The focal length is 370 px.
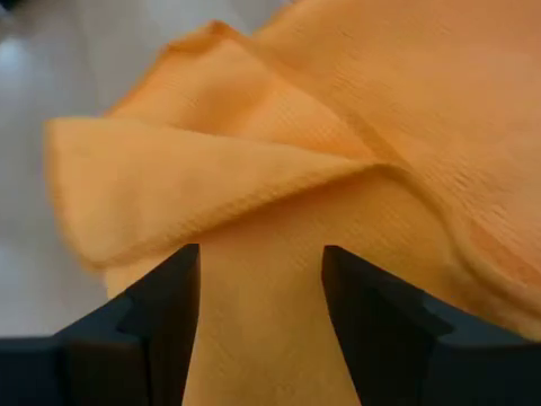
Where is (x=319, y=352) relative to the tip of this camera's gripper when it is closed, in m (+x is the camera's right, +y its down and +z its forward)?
(0.016, 0.025, 0.002)

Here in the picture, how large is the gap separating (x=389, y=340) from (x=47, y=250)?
0.173 meters

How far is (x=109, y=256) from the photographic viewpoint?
0.130 m

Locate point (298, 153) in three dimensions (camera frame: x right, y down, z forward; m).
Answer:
(0.009, -0.016, 0.123)

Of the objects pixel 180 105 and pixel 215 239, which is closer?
pixel 215 239

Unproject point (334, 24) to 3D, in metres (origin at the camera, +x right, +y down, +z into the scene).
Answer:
(0.027, -0.076, 0.160)

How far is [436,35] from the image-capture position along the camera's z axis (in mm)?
151

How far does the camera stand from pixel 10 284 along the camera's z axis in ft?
0.580

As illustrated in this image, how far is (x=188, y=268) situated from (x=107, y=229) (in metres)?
0.063

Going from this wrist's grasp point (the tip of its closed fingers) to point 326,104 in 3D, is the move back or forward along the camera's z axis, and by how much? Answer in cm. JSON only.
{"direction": "forward", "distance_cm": 3.2}

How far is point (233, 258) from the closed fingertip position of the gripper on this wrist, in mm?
19

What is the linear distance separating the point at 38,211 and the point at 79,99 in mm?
79

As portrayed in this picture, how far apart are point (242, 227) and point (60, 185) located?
80 mm

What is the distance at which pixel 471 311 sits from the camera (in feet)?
0.351

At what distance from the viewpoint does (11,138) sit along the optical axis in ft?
0.770

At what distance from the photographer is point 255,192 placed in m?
0.120

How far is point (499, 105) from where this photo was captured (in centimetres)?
13.3

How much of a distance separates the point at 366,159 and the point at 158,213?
72 mm

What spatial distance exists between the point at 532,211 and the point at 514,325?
0.035 metres

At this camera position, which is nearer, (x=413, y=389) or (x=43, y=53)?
(x=413, y=389)

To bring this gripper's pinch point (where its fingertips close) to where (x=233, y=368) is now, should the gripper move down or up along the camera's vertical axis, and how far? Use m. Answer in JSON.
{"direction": "down", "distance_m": 0.033}

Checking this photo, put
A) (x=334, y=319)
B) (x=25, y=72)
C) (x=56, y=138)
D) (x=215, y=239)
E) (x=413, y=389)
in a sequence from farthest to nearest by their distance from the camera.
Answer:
(x=25, y=72)
(x=56, y=138)
(x=215, y=239)
(x=334, y=319)
(x=413, y=389)

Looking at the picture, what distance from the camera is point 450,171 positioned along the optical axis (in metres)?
0.125

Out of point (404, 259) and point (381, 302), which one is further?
point (404, 259)

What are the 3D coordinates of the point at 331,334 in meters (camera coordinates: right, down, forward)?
(0.018, 0.039, 0.113)

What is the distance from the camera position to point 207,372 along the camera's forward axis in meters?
0.115

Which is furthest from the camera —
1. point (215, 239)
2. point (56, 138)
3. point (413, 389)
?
point (56, 138)
